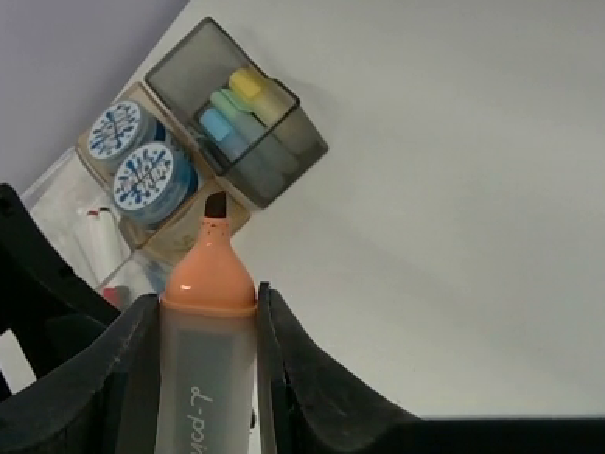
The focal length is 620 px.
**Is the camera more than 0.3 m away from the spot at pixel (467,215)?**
Yes

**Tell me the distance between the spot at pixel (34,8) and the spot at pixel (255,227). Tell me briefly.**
About 0.320 m, straight-line.

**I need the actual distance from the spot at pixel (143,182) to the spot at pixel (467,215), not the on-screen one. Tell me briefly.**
It comes to 0.231 m.

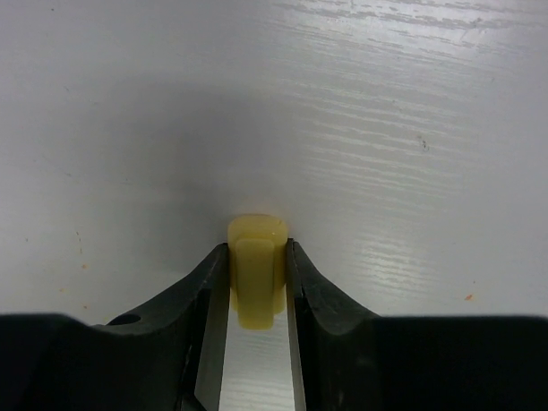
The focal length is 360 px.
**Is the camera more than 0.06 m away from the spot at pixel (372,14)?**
Yes

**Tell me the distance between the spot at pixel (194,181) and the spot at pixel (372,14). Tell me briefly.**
About 0.090 m, straight-line.

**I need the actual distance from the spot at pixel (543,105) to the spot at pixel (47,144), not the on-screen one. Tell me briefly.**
It comes to 0.192 m.

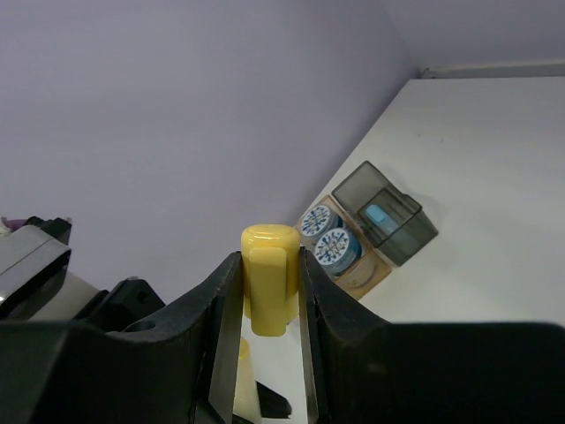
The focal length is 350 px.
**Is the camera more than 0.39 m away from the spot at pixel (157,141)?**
Yes

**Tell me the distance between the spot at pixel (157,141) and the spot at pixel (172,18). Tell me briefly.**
About 0.187 m, straight-line.

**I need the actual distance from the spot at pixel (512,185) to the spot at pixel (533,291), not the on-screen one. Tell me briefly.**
It comes to 0.148 m.

